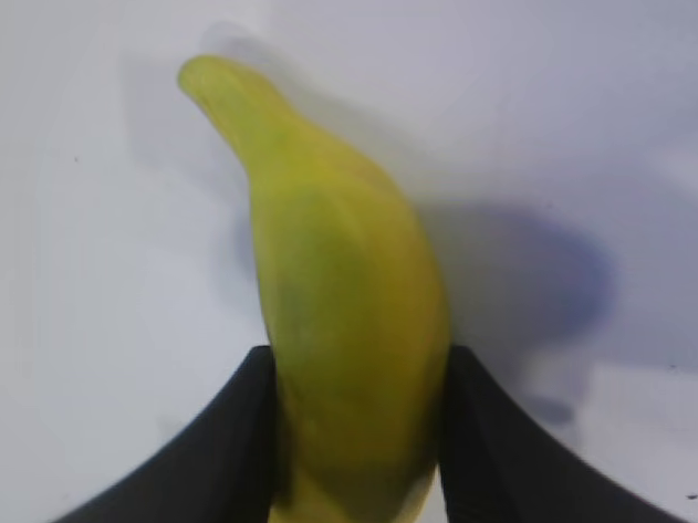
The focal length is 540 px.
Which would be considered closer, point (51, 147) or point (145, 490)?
point (145, 490)

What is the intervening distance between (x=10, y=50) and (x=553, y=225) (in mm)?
157

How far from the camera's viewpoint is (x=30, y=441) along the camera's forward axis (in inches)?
8.46

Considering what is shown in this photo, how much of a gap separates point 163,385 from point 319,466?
0.293ft

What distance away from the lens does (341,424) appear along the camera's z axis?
9.2cm

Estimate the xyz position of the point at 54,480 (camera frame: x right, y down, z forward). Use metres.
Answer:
(-0.113, 0.084, 0.215)

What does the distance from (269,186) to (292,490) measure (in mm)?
55

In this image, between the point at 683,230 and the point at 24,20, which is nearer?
the point at 683,230

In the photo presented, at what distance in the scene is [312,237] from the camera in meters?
0.09

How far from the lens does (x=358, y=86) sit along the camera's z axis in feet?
0.37

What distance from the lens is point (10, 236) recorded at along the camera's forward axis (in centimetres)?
18.3

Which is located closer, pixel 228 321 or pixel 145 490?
pixel 145 490

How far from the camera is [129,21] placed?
0.440 feet

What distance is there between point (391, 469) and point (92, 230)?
0.12 meters

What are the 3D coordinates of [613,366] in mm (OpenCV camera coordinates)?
(50, 20, 105)

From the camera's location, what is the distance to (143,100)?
0.458ft

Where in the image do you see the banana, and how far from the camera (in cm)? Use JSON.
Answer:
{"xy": [343, 327], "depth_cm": 9.0}

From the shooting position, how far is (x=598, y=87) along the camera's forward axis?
0.09 metres
